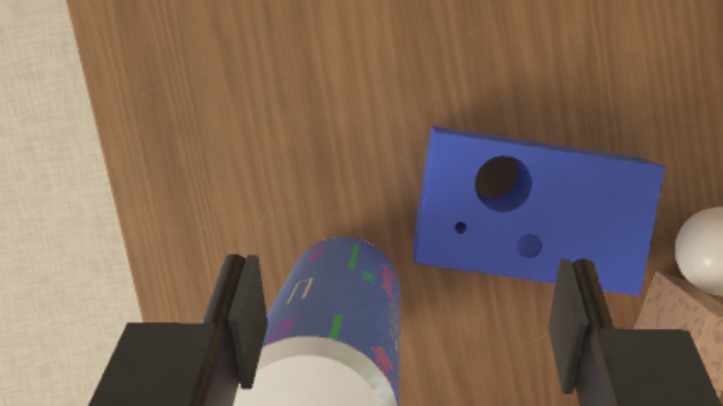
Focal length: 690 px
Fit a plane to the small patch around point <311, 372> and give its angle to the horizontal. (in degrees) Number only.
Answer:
0
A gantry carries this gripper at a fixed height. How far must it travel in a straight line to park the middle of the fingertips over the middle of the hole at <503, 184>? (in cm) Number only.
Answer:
4
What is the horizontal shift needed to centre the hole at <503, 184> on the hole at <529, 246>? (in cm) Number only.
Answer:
3
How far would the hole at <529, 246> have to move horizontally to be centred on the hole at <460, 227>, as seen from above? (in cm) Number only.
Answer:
3
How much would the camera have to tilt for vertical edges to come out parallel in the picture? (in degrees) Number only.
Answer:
79
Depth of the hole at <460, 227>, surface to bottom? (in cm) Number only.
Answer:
1
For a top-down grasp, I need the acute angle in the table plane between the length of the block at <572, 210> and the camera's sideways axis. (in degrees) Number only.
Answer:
8
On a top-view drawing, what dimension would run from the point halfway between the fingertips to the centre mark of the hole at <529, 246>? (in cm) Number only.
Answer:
6
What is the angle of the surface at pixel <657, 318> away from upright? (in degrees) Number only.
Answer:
0
